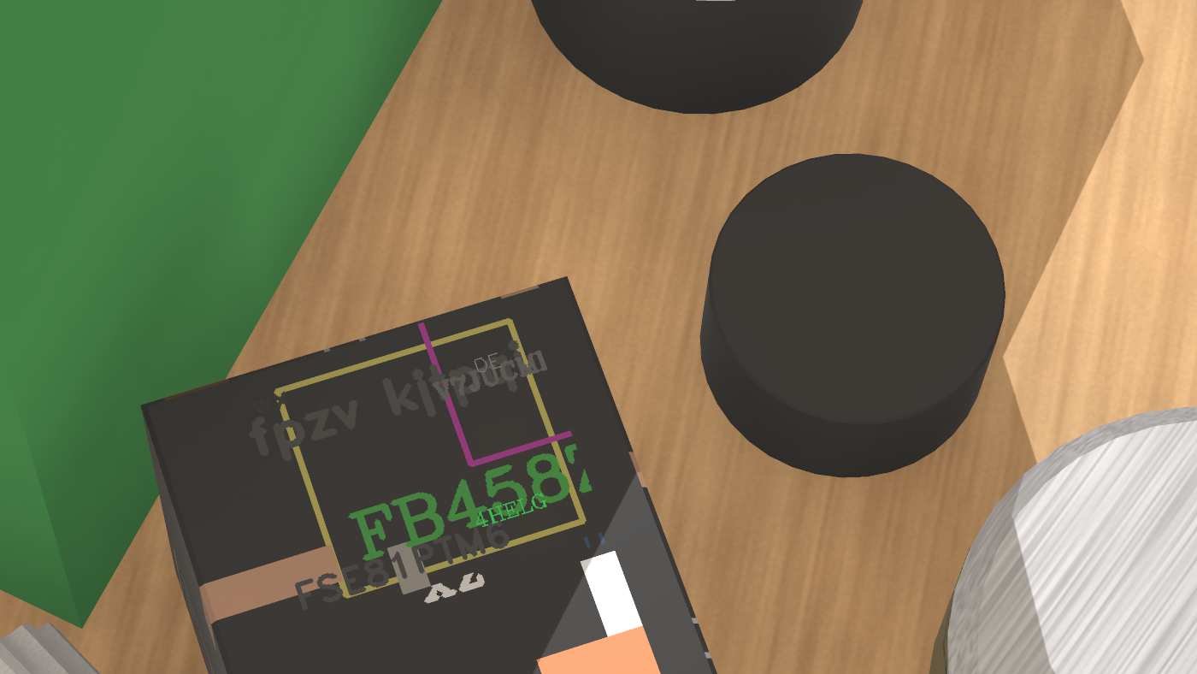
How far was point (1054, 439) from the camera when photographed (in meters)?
0.595

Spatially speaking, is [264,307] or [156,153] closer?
[156,153]

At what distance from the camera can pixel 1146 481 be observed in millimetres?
554

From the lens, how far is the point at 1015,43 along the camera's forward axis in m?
0.624

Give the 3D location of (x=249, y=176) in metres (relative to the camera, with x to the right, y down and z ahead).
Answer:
(-0.054, -0.025, 0.553)

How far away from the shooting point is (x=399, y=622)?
50.3cm

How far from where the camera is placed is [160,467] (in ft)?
1.682

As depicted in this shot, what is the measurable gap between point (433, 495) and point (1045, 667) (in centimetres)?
10.0

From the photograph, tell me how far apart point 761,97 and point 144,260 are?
0.452ft

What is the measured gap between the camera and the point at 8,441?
1.662 ft

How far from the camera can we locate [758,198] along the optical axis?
1.915ft

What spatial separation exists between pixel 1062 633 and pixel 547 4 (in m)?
0.146

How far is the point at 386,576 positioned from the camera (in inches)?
19.91

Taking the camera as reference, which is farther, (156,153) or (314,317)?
(314,317)

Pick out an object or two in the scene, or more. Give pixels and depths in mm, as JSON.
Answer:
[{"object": "cylinder", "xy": [851, 315], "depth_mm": 576}]

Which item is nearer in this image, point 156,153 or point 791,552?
point 156,153

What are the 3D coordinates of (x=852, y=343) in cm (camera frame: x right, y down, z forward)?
(4.1, 0.1, 57.4)

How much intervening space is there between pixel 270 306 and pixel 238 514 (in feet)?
0.314
